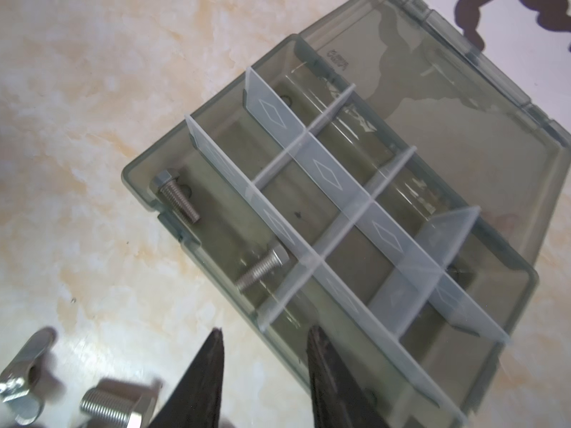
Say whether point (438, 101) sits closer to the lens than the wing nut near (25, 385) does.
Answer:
No.
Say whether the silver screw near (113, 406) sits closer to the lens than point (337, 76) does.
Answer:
Yes.
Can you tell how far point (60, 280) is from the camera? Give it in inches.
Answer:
Roughly 7.4 in.
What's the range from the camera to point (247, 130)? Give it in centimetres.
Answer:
24.2 cm, roughly.
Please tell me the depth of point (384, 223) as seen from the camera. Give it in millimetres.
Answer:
It's about 206 mm away.
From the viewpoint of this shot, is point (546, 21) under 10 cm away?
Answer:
No.
